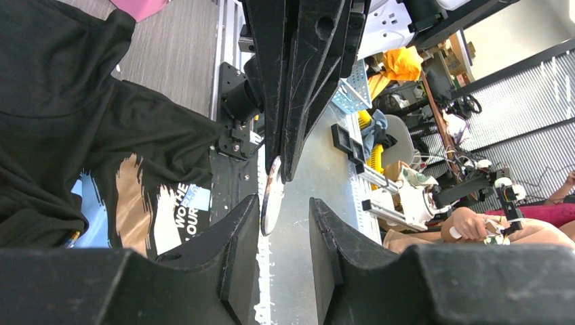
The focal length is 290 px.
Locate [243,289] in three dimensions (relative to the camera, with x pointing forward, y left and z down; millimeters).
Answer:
(93, 14, 40)

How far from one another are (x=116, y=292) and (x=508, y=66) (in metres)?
4.756

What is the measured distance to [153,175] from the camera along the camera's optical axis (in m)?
0.374

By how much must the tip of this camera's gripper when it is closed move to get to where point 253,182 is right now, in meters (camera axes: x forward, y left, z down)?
(0.377, 0.058, 0.016)

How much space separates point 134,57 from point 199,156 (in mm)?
176

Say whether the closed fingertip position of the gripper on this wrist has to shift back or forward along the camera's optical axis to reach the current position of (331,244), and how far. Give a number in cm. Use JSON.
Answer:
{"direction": "back", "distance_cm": 6.7}

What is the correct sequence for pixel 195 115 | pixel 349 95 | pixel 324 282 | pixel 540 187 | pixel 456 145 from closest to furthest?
pixel 324 282
pixel 195 115
pixel 349 95
pixel 456 145
pixel 540 187

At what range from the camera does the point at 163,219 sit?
1.222 ft

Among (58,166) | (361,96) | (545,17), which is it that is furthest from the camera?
(545,17)

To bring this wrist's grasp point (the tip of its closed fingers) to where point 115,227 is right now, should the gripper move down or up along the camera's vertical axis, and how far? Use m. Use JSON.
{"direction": "down", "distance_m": 0.054}

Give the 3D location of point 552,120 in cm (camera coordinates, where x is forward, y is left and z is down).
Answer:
(328.0, -300.3, -49.0)

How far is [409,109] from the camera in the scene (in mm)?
3377

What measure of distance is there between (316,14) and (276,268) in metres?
0.446

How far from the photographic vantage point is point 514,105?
11.668ft

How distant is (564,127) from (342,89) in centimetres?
374.8

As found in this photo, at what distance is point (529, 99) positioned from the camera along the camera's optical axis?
3477 millimetres

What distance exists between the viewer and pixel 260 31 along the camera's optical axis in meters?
0.137

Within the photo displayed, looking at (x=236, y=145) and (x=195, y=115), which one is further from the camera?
(x=236, y=145)

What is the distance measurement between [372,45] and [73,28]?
408 millimetres

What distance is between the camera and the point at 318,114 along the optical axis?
0.597ft

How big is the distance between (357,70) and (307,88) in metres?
0.969

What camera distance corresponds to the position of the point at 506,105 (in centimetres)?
361.6

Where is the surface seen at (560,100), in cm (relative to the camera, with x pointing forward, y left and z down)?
(329.2, -309.6, -71.4)

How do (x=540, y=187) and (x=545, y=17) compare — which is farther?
(x=545, y=17)

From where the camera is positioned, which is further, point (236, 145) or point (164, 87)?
point (236, 145)

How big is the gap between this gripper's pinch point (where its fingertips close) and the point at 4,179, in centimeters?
26.5

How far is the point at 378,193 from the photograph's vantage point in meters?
0.942
